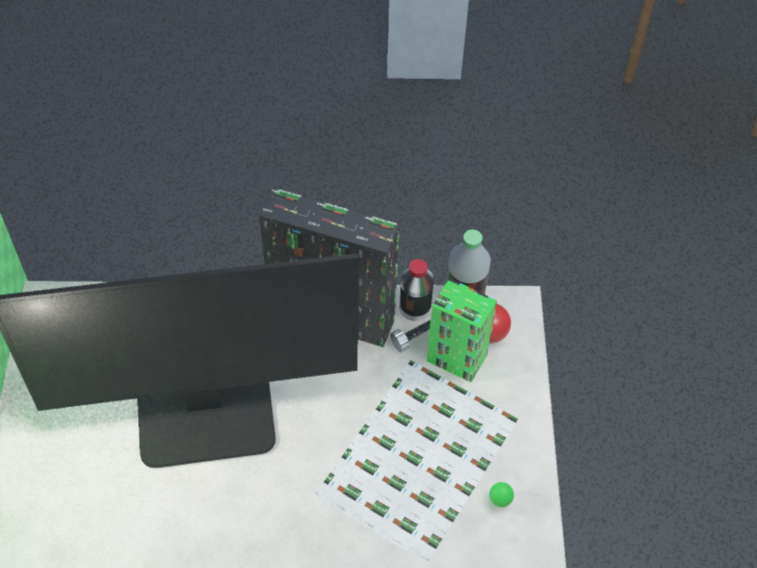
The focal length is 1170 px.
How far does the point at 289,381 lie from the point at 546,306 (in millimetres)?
1056

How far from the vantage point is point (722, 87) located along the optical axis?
329.0cm

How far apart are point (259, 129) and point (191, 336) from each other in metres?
1.530

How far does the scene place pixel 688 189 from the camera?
3079mm

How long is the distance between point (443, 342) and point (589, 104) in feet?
4.992

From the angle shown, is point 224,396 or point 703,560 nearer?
point 224,396

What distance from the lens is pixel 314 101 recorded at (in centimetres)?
323.5

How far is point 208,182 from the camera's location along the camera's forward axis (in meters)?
3.068

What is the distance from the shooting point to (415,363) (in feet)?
6.566

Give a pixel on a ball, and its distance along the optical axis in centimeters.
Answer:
[501, 494], 182.7 centimeters

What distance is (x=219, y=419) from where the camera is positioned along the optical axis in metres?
1.924

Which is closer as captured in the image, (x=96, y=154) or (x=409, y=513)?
(x=409, y=513)

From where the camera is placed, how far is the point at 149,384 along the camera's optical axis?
1823 mm

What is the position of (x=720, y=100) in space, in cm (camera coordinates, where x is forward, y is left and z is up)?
(326.1, -95.2, 51.0)

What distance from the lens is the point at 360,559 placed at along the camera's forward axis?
180.3 centimetres

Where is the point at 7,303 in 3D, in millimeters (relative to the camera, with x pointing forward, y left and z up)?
(1591, 504, -26)

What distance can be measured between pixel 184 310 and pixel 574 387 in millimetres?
1313

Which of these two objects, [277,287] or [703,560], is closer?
[277,287]
